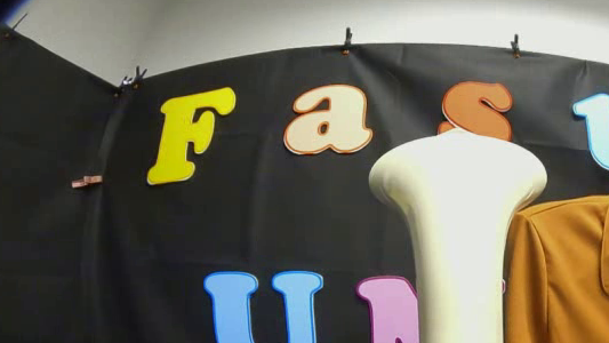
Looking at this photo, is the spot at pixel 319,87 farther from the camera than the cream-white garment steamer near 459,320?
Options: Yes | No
Yes
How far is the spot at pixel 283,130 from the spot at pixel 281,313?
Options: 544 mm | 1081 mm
544 mm
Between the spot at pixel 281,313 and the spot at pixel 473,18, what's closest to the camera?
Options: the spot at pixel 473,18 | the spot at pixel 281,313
the spot at pixel 281,313
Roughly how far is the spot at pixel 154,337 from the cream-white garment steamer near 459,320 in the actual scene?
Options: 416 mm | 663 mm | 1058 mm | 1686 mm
1058 mm
